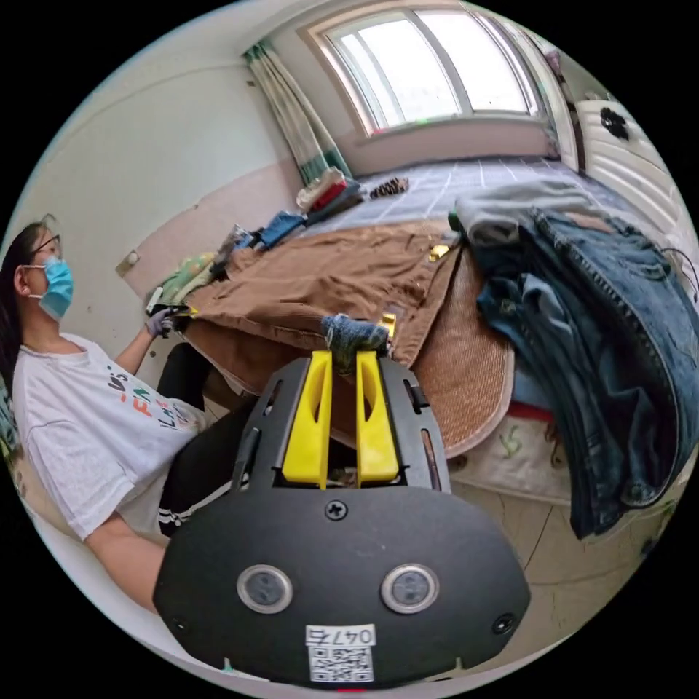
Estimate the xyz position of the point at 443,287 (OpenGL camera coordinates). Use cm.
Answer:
(21.4, 15.7, -43.5)

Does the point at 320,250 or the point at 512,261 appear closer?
the point at 512,261

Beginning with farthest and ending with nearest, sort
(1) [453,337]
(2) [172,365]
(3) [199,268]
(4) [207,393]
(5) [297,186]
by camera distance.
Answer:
(5) [297,186] > (3) [199,268] > (4) [207,393] > (2) [172,365] > (1) [453,337]

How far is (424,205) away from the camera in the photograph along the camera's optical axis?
89.2cm

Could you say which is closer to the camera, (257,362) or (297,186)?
(257,362)

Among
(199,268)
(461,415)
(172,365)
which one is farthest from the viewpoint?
(199,268)

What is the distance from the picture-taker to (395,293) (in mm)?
452

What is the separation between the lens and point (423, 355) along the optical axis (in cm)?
37.1

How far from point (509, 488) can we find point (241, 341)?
79.8cm

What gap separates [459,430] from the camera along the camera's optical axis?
260 millimetres

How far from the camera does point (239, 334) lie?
683 mm

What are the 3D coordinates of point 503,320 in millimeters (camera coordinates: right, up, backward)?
(291, 66, -327)

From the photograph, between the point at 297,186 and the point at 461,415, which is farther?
the point at 297,186

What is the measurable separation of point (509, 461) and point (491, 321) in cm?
25.2

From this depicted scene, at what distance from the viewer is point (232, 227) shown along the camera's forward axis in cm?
183.7

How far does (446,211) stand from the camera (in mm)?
755

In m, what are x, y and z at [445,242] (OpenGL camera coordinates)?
(0.287, 0.344, -0.540)

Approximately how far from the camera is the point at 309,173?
2183 millimetres

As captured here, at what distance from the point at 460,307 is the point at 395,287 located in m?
0.155

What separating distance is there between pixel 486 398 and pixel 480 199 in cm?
53.1

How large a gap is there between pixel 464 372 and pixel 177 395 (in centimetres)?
114.6

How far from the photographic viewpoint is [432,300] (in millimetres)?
425

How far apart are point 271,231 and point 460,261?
1.377 m
